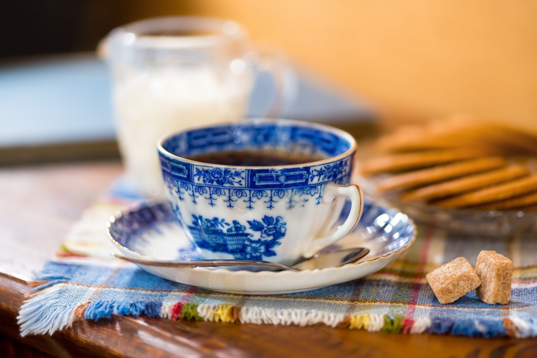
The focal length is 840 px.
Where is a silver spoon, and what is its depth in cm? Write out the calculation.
Location: (299, 267)
Opposite edges: (110, 254), (368, 251)
Span in the image = sqrt((368 - 110)**2 + (254 - 251)**2) = 258 px
Actual span ~ 12.1 cm
Distance from the camera = focal length * actual span / span in the image = 840 * 12.1 / 258 = 39.4 cm
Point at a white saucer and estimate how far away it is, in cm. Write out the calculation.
Location: (175, 245)
Opposite edges: (109, 236), (403, 251)
Span in the image = sqrt((403 - 109)**2 + (251 - 236)**2) = 294 px
Actual span ~ 14.4 cm
Distance from the camera = focal length * actual span / span in the image = 840 * 14.4 / 294 = 41.1 cm
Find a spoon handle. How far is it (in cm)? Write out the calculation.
Location: (202, 262)
Opposite edges: (112, 254), (296, 270)
Span in the image = sqrt((296 - 112)**2 + (270 - 254)**2) = 185 px
Actual span ~ 8.0 cm
Distance from the camera = focal length * actual span / span in the image = 840 * 8.0 / 185 = 36.3 cm
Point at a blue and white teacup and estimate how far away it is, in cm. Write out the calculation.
Location: (261, 191)
Opposite edges: (166, 184), (362, 194)
Span in the image = sqrt((362 - 166)**2 + (194 - 184)**2) = 196 px
Actual span ~ 9.0 cm
Distance from the camera = focal length * actual span / span in the image = 840 * 9.0 / 196 = 38.6 cm
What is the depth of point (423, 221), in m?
0.465
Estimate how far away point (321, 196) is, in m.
0.382
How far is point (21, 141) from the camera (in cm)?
59.6
